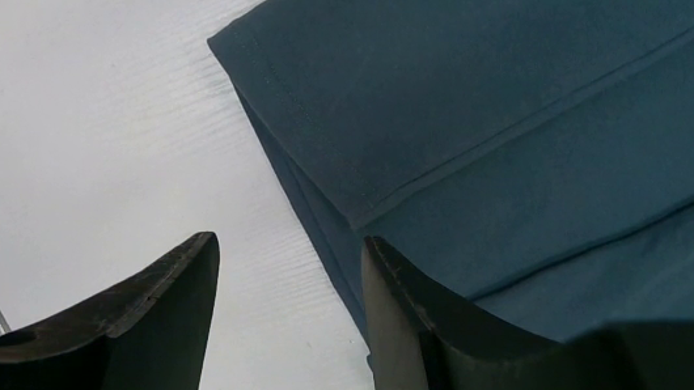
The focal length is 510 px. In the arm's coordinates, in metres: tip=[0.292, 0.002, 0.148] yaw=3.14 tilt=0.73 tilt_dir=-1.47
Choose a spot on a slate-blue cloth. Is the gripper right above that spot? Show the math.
Slate-blue cloth: at (491, 89)
Spot straight below the gripper: (320, 178)
Error right in the picture: about 0.086 m
Error up in the picture: about 0.047 m
Picture right, in the arm's axes = (cos(yaw), sin(yaw)) = (cos(3.14), sin(3.14)) = (-1.000, 0.002)
Picture up, in the arm's axes = (-sin(yaw), cos(yaw)) = (-0.002, -1.000)
Move = error right * picture right + error up * picture up = 0.086 * (-1.000, 0.002) + 0.047 * (-0.002, -1.000) = (-0.086, -0.047) m
Target = tip + move = (0.292, 0.002) + (-0.086, -0.047) = (0.206, -0.045) m
Distance to move = sqrt((-0.086)^2 + (-0.047)^2) = 0.098 m
Lined up (within 0.02 m)? 0.098 >= 0.02, so no
